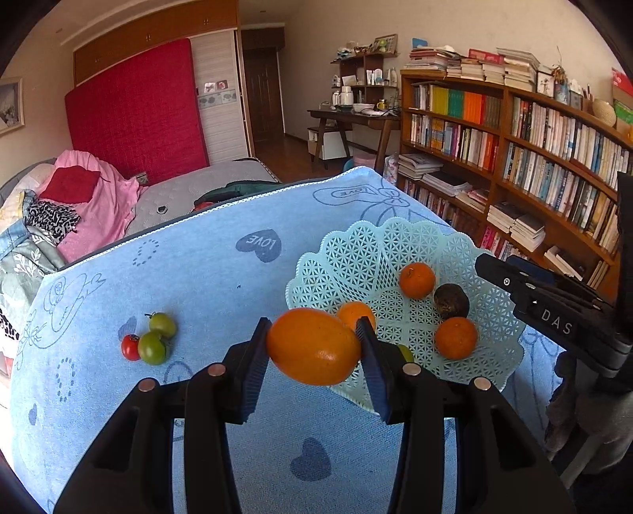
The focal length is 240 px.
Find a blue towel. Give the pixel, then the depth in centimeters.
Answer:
(197, 269), 30.2 centimeters

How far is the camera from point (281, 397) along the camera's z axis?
179 millimetres

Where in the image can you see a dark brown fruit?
(451,300)

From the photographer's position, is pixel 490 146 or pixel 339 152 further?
pixel 339 152

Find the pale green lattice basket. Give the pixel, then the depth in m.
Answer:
(364, 257), 0.265 m

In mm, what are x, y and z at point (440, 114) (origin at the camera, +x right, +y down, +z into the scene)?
(792, -914, 1167)

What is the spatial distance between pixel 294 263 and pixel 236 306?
8.8 cm

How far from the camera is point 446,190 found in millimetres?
1346

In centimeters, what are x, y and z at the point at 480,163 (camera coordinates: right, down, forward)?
(95.8, -56.6, 108.3)

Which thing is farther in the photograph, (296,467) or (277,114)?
(277,114)

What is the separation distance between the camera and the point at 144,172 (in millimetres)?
2213

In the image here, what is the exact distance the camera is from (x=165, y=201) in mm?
1396

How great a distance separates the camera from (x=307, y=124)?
3607mm

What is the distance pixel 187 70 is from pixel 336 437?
315.8cm

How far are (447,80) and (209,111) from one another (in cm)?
271.1

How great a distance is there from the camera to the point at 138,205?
1424 mm

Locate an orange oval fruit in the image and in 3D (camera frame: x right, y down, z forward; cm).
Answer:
(313,346), at (0.0, 3.5, 9.6)

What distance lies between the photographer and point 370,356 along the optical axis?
92 millimetres

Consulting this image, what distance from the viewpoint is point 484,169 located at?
1.061 meters

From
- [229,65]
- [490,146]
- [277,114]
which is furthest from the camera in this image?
[277,114]

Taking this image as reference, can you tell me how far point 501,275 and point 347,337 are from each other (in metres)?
0.122
